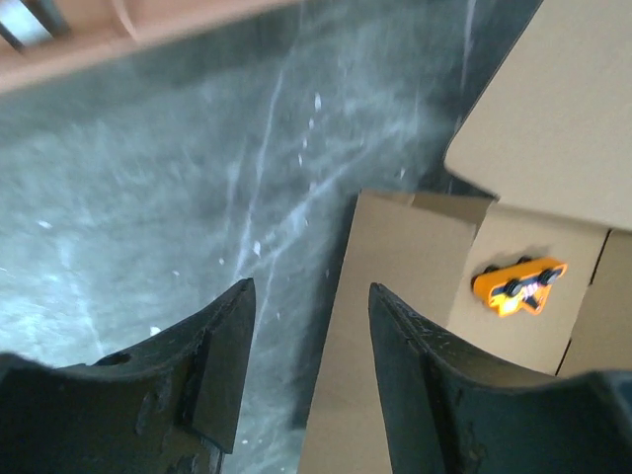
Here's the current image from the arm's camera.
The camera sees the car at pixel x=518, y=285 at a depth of 11 in.
